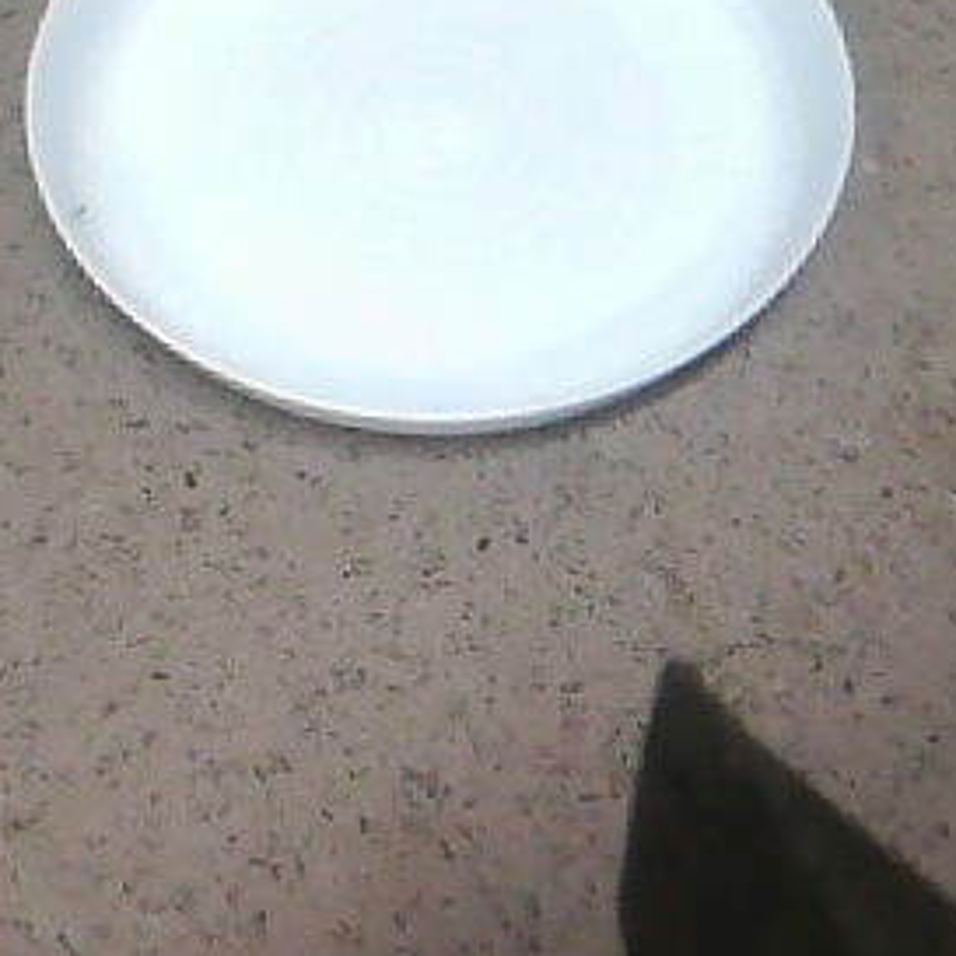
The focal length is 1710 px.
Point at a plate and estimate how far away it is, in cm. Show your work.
Location: (439, 113)
Edges: (26, 117), (852, 117)
Size in pixels = 852 - 26 = 826 px
Real size: about 18.2 cm
Distance = focal length * real size / size in pixels = 1710 * 18.2 / 826 = 37.7 cm
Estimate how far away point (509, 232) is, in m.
0.38
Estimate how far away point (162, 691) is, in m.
0.33
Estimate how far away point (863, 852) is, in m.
0.10
